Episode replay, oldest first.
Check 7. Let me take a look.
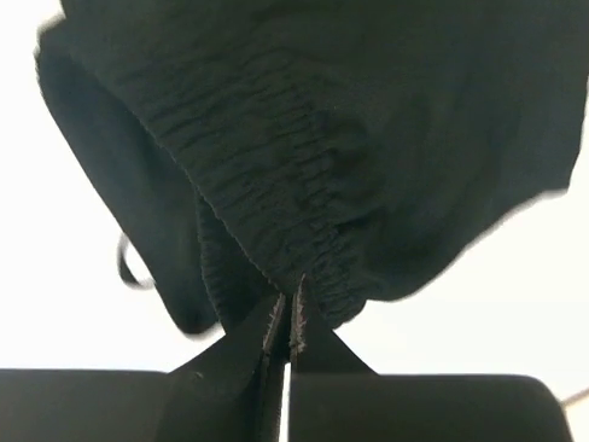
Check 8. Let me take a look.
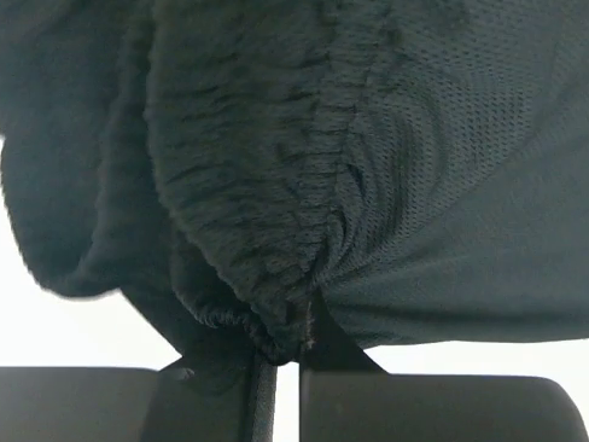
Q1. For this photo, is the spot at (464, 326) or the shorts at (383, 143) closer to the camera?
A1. The shorts at (383, 143).

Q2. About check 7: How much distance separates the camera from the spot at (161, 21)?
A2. 16.4 cm.

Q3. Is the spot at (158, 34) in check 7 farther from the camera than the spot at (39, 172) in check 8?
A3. Yep.

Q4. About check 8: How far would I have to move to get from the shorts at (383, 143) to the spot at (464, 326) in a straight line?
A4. 8.3 cm.

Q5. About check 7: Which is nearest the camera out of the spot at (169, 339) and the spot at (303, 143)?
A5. The spot at (303, 143).

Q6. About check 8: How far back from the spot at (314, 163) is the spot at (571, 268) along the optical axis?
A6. 6.2 cm.

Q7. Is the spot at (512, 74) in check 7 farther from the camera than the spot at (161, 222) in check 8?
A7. Yep.

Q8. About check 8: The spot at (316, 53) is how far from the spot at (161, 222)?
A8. 5.3 cm.

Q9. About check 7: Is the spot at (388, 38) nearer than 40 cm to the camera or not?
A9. Yep.

